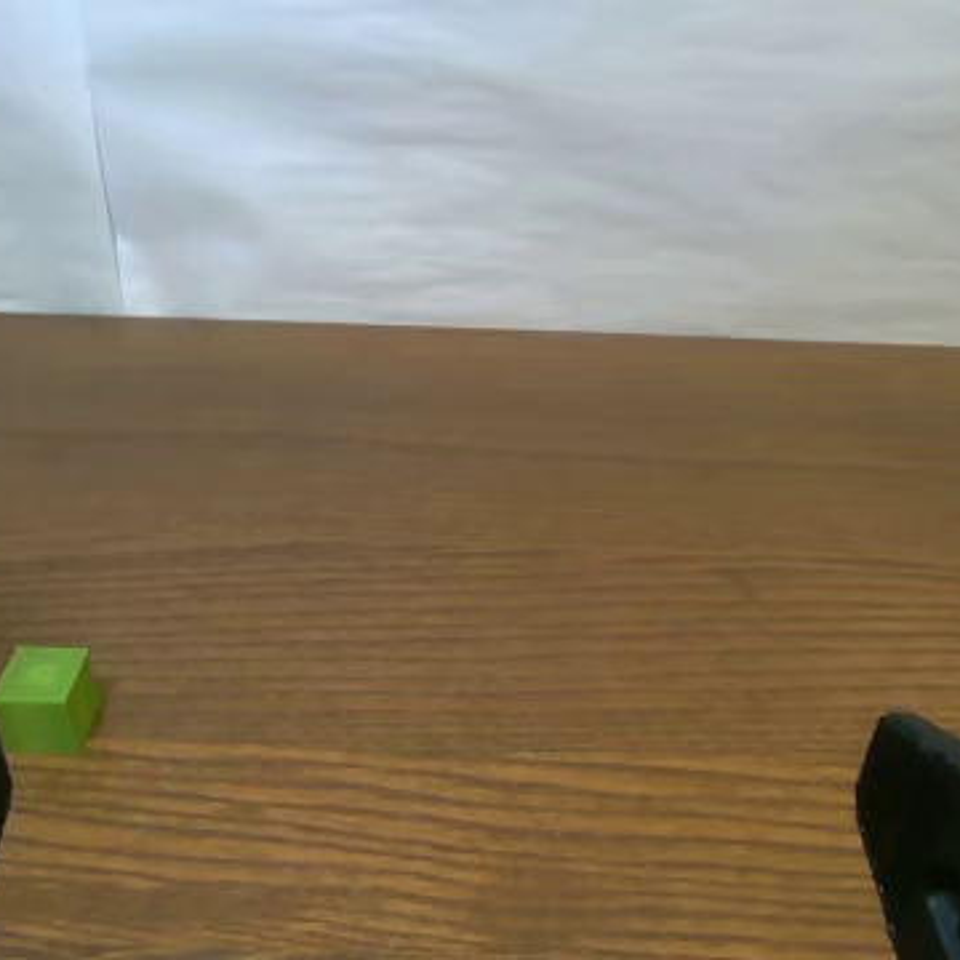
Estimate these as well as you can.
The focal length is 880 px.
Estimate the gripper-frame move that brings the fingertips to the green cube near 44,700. 133 mm to the left, 129 mm down, 150 mm forward
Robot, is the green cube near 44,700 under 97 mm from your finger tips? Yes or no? no
